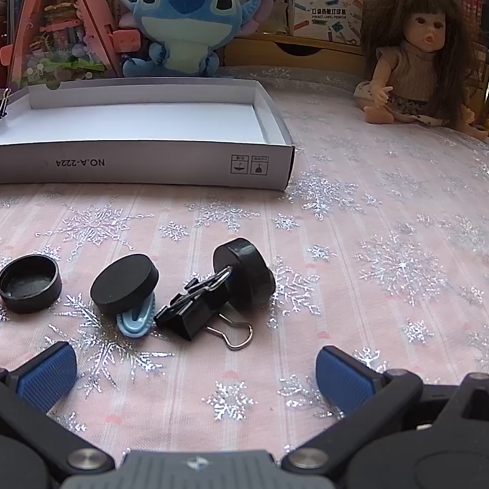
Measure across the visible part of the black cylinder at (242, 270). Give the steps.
Actual size ~ 3.3 cm
Edge pixels: (229, 241), (259, 307)
Size in the image = sqrt((259 - 229)**2 + (307 - 241)**2) = 72 px
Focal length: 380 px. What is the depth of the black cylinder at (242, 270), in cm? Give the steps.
Distance = focal length * actual size / size in the image = 380 * 3.3 / 72 = 17.4 cm
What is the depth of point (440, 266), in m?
0.21
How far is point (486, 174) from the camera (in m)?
0.33
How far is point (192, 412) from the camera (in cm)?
13.7
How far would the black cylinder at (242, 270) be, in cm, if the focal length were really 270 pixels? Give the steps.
Distance = focal length * actual size / size in the image = 270 * 3.3 / 72 = 12.4 cm
